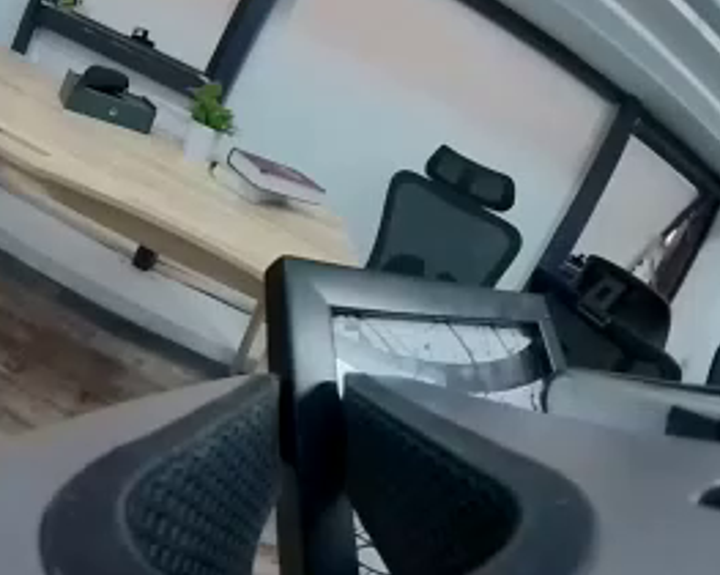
Is it the case that the point at (524, 182) lies farther from the camera than the point at (283, 72)? Write 1 for yes and 0 for no.
1

How far from the point at (236, 20) is the point at (99, 75) in meters? Number only.
0.70

Roughly how much farther back than the point at (99, 75) is the point at (179, 31) in meters? Number only.
0.56

whats closer to the camera the point at (236, 20) or the point at (318, 151)
point at (236, 20)

0.71 metres: is the point at (61, 217) farther than that from the camera? Write 1 for yes and 0 for no.
1

Checking: how far is the point at (61, 217) from the point at (318, 151) in meters? Number only.
1.17

distance from the point at (283, 72) to the point at (179, 31) in meters? Number only.
0.48

